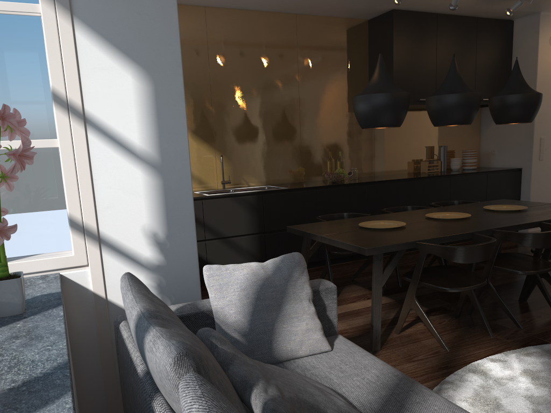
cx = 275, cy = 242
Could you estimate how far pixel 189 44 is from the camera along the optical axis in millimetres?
4941

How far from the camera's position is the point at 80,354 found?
2197mm

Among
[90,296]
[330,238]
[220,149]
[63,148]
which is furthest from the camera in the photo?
[220,149]

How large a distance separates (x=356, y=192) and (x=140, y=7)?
355cm

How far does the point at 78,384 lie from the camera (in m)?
2.21

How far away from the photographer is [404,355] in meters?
2.96

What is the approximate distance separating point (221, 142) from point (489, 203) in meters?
2.84

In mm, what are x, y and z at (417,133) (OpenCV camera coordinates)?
(1902, -1458, 6385)

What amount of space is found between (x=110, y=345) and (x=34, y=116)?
19.5 metres

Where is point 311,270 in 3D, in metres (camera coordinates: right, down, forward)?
(0.39, 0.30, 5.11)

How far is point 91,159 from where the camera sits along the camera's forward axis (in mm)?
2087

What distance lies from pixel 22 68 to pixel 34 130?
7.74 ft

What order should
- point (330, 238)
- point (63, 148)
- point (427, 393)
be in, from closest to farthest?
point (427, 393), point (63, 148), point (330, 238)

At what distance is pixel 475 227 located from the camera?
3413mm

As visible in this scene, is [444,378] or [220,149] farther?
[220,149]

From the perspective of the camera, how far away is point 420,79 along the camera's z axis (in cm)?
569

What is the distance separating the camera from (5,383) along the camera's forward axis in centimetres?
108

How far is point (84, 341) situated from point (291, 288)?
1.00 m

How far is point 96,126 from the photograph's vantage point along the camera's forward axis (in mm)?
2075

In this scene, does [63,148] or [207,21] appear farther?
[207,21]

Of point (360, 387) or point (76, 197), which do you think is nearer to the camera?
point (360, 387)

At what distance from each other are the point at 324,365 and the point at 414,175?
4.59 meters

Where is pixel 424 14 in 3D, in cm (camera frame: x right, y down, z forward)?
(174, -267, 556)
